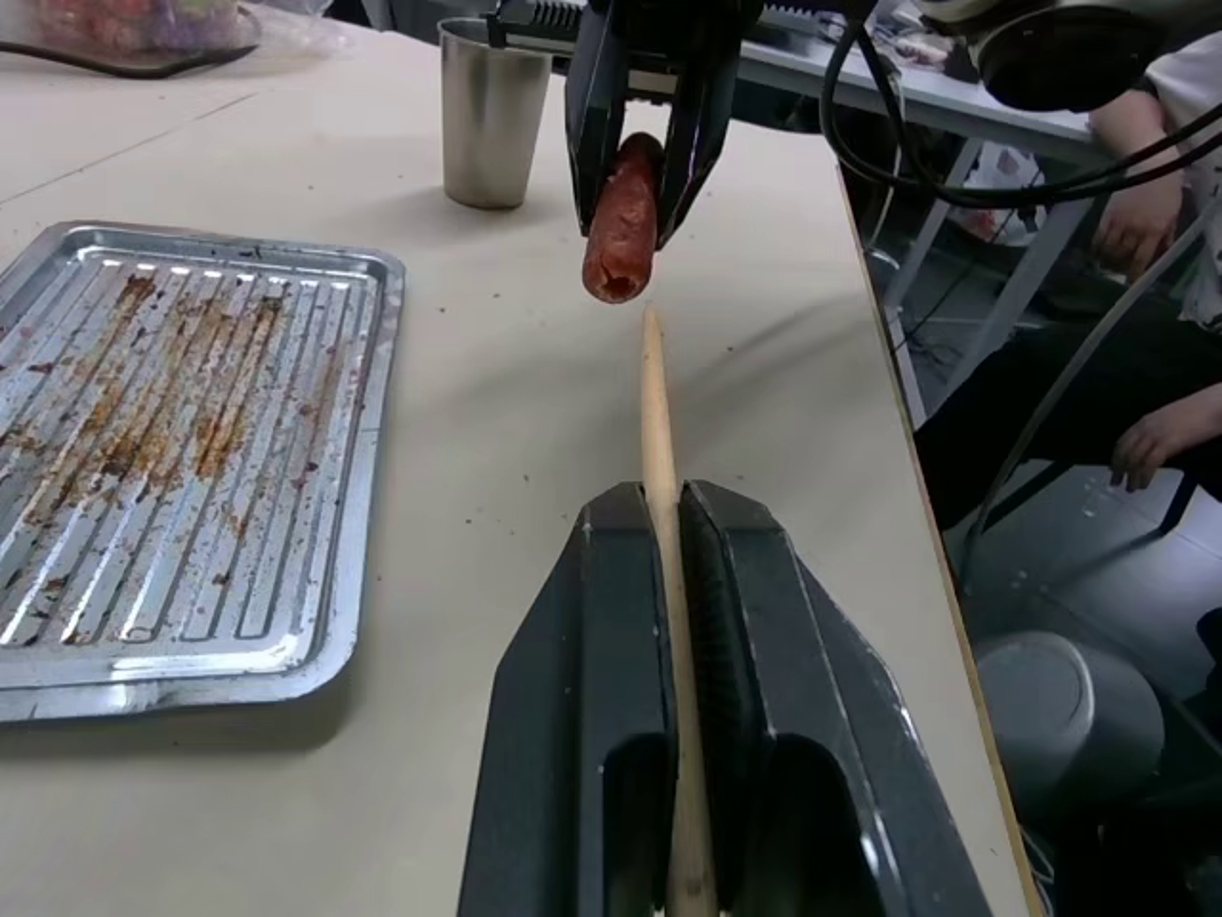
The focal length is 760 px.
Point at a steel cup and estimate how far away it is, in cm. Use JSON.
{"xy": [489, 111], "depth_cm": 39.2}
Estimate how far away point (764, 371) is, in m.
0.338
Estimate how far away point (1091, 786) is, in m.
0.353
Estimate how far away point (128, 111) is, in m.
0.443
